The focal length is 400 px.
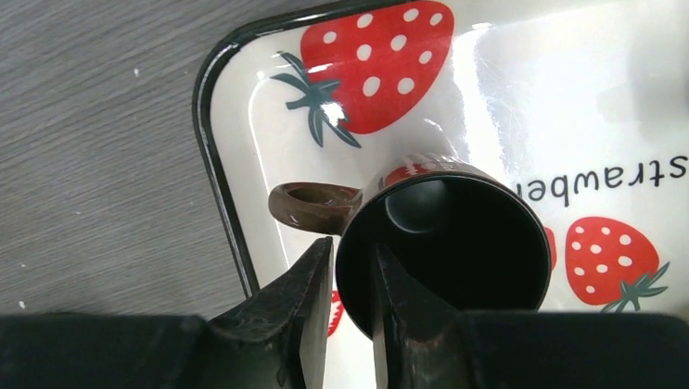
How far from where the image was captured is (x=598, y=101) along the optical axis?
18.7 cm

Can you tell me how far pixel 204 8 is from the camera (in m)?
0.198

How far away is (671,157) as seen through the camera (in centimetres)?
19.1

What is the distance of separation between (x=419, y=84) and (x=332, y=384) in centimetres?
18.4

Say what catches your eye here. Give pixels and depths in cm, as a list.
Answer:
- dark brown cup (452,248): 17.3 cm
- strawberry tray (237,166): 20.4 cm

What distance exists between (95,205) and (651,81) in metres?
0.297

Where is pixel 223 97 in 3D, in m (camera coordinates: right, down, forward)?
(-0.057, -0.046, 0.194)

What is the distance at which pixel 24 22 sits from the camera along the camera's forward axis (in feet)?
0.686

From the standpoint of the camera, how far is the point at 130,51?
8.16 inches

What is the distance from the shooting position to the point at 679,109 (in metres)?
0.185

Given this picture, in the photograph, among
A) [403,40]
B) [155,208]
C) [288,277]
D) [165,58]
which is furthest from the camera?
[155,208]

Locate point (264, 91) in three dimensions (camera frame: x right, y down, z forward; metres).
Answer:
(-0.039, -0.050, 0.198)

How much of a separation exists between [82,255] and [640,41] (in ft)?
1.044

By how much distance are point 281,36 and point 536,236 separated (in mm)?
136

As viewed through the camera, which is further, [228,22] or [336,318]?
[336,318]

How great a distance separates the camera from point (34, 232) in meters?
0.243

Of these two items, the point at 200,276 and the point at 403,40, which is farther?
the point at 200,276

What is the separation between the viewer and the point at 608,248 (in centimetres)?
20.7
